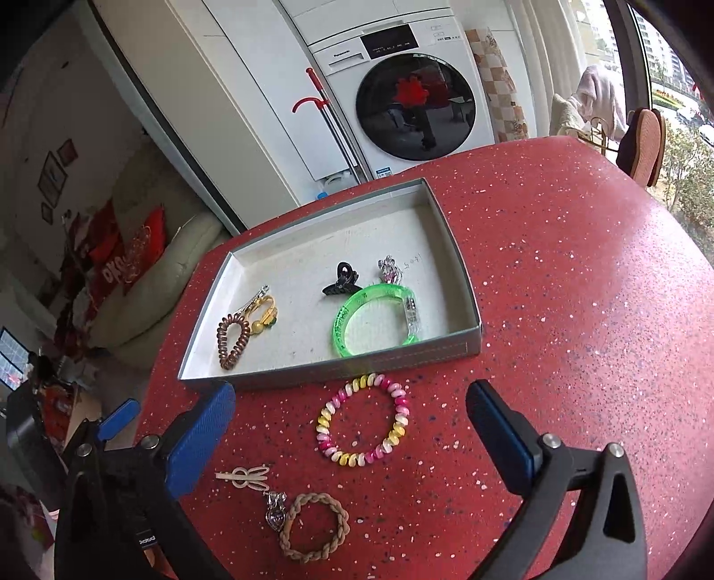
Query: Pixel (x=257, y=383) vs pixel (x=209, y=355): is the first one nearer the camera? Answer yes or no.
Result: Yes
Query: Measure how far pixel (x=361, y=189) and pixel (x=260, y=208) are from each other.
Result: About 72cm
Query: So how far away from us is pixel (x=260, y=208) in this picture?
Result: About 99cm
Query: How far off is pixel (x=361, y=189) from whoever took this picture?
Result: About 40cm
